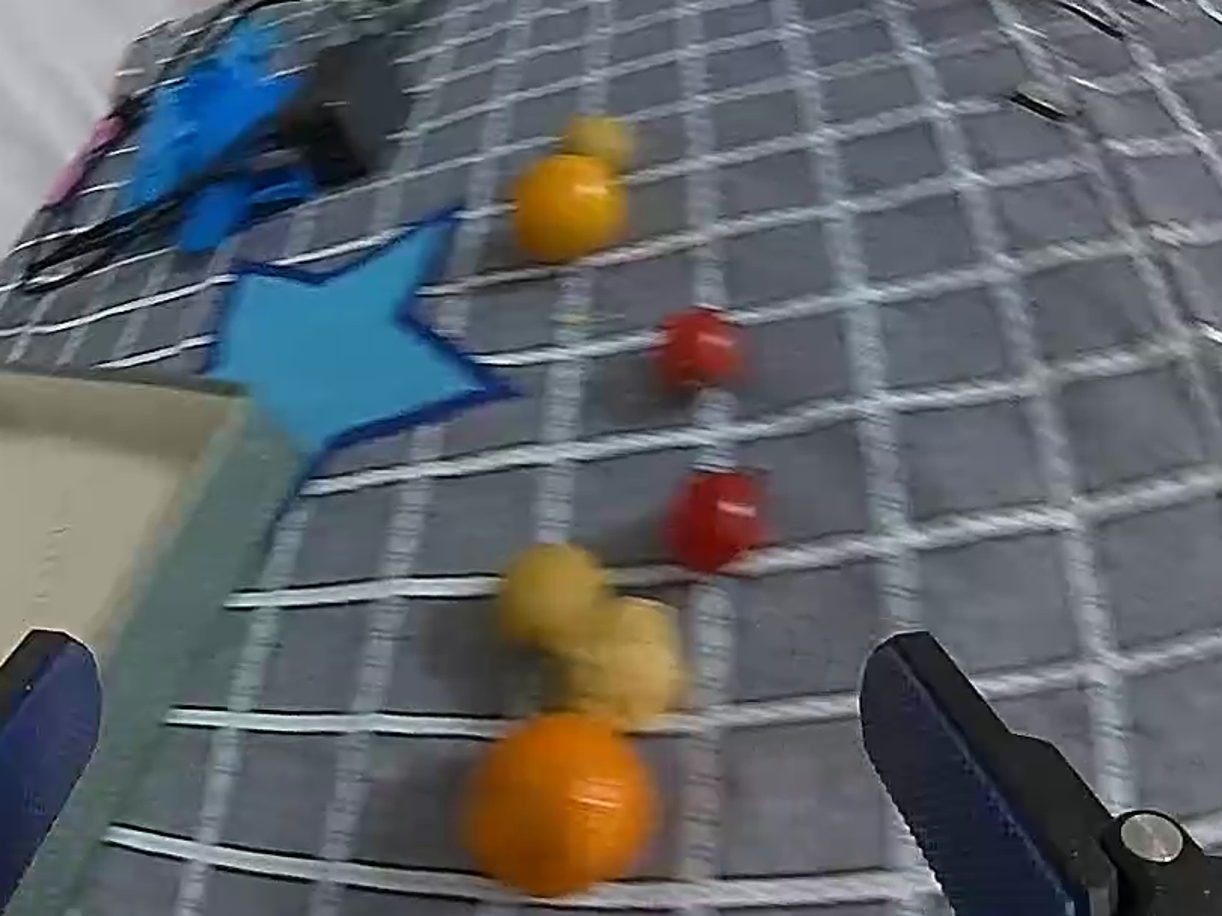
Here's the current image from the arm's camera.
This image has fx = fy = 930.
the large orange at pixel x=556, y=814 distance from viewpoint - 6.1 inches.
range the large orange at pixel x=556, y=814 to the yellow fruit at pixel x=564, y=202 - 7.3 inches.
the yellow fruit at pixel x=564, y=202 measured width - 1.4 inches.
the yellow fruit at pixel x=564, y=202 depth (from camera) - 11.2 inches.
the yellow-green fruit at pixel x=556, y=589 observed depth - 7.8 inches.
